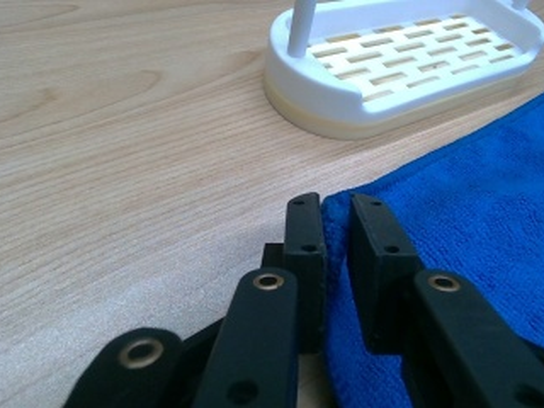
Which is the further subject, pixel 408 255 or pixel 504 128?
pixel 504 128

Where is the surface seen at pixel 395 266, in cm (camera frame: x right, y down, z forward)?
(2.4, 1.2, 7.1)

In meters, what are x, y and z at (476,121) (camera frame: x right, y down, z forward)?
(0.103, -0.042, 0.179)

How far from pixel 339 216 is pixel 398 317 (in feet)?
0.118

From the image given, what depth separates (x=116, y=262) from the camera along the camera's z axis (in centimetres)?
11.4

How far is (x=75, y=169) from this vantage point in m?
0.132

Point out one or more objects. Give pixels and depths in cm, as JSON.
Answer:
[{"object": "towel", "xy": [531, 204], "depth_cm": 13.6}, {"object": "rack", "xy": [408, 58], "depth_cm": 18.2}]

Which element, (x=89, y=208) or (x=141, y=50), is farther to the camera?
(x=141, y=50)

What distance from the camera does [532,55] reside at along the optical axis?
0.191 meters

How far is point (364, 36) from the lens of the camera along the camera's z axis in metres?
0.189

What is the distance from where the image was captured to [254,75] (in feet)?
0.578

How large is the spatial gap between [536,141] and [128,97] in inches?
7.46

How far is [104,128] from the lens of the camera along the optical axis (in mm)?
145

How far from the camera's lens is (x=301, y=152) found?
5.94 inches

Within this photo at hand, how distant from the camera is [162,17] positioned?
0.195m

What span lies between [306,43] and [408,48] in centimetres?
7.5

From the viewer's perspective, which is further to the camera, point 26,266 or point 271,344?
point 26,266

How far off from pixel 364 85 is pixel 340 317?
111 millimetres
